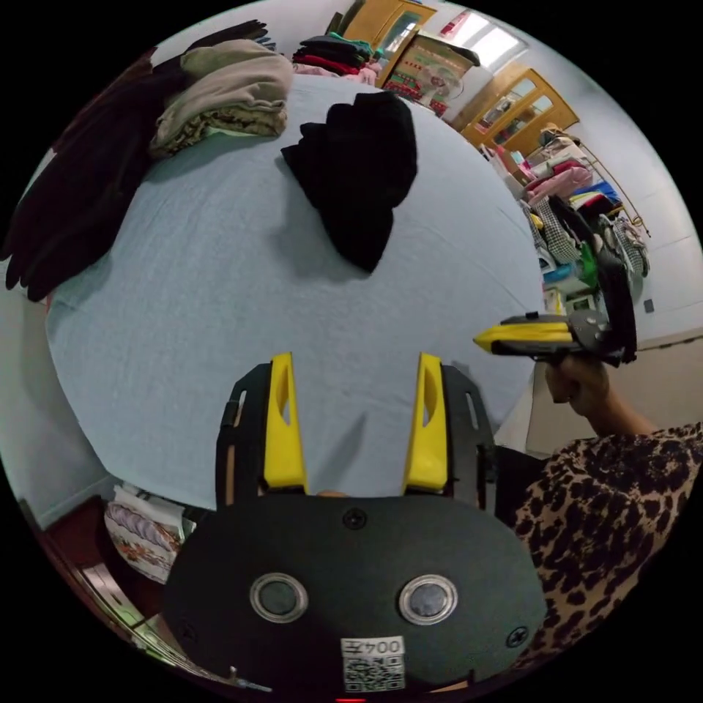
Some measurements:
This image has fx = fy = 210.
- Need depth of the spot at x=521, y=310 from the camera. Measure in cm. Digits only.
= 38.4
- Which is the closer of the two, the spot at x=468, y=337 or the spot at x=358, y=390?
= spot at x=358, y=390
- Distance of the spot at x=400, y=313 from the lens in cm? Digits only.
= 26.9
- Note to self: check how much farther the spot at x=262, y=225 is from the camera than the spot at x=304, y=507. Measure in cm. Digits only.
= 17.5
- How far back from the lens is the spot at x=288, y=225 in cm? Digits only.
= 23.3
